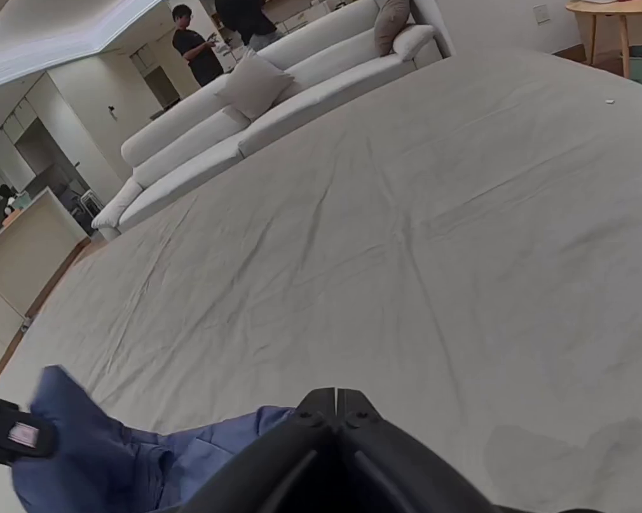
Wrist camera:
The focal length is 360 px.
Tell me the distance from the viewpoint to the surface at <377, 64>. 1935mm.
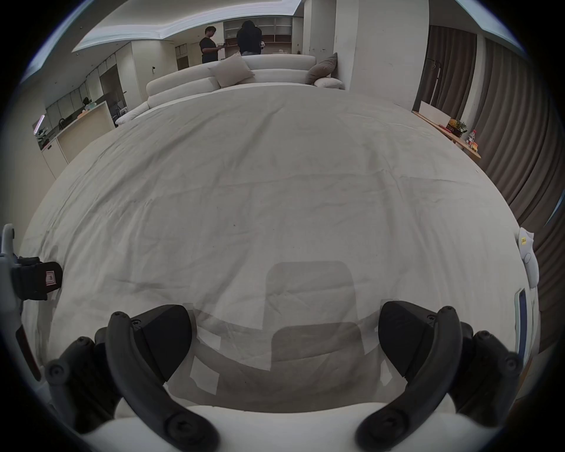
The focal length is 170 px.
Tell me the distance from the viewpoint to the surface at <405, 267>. 181mm.
